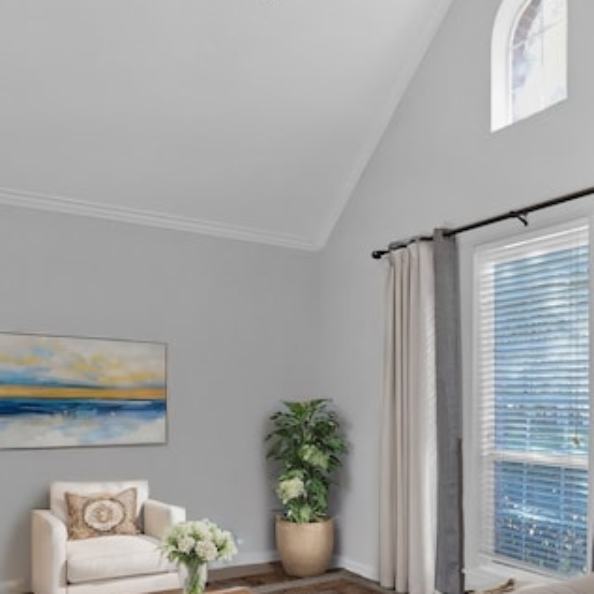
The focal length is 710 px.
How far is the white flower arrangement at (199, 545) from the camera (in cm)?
316.8
